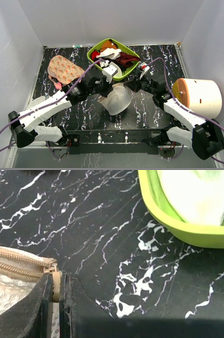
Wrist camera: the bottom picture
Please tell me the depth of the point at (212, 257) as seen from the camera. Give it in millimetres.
324 mm
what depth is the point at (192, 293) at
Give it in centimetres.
31.2 cm
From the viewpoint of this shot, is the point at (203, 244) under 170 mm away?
no
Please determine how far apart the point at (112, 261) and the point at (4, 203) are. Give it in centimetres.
22.3 cm
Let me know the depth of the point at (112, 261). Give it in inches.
13.8 in
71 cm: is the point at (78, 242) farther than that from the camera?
no
